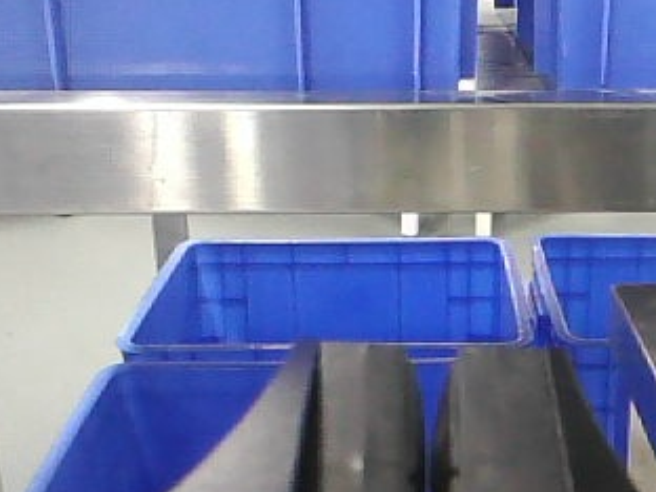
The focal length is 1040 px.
Along the viewing direction, how far away is point (383, 474)? No need to be exact. Answer in a sentence.

Looking through the camera, point (383, 474) is about 100 millimetres away.

Along the viewing direction, how far away is point (263, 432)? No need to be exact. Answer in a sentence.

Looking through the camera, point (263, 432) is about 101 millimetres away.

Along the viewing direction, how far away is point (43, 127)? No need to be exact. Answer in a sentence.

Looking through the camera, point (43, 127) is about 540 millimetres away.

Along the viewing direction, how far away is point (524, 205)? No need to be exact. Answer in a sentence.

Looking through the camera, point (524, 205) is about 549 millimetres away.

Along the viewing direction, how far away is point (547, 429)? No need to be exact. Answer in a sentence.

Looking through the camera, point (547, 429) is about 100 millimetres away.

Along the viewing direction, how far away is point (400, 34)? No need to be exact. Answer in a sentence.

Looking through the camera, point (400, 34) is about 573 millimetres away.

What distance is point (211, 53) from the camera at? No need to be exact. Answer in a sentence.

In this image, the depth of point (211, 53) is roughly 585 millimetres.

